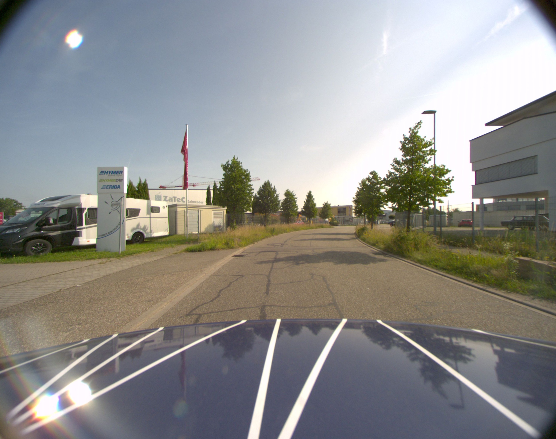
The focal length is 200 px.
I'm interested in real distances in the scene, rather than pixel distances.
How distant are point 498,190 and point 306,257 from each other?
77.0 ft

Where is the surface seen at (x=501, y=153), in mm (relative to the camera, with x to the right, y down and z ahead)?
(21564, -6605, 18958)

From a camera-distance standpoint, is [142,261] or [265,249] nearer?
[142,261]

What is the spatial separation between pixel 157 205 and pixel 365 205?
49.6 feet

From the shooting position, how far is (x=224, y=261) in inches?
313

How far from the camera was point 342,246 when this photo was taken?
12.2m

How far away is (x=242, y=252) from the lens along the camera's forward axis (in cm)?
1018

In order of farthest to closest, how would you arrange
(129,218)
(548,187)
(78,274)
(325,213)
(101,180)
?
(325,213) > (548,187) > (129,218) > (101,180) > (78,274)

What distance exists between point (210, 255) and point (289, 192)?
1965 centimetres

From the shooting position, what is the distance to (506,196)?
18.6m

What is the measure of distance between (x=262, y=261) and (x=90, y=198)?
9004 mm

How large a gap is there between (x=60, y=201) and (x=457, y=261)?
53.2ft

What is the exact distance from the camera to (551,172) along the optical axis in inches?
612

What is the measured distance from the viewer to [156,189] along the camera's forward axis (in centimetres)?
3945

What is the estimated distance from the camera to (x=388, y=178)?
9.42 metres

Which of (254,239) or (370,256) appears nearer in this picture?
(370,256)

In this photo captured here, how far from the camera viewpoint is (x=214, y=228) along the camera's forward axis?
762 inches

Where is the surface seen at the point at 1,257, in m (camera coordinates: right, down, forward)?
(-11.41, 1.48, 8.02)

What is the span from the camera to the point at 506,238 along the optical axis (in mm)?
7870

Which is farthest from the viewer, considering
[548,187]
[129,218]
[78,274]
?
[548,187]

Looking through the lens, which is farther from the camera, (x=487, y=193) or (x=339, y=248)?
(x=487, y=193)

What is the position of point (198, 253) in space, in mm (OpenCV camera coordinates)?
(-3771, 1470, 9109)

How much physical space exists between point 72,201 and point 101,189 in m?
1.29
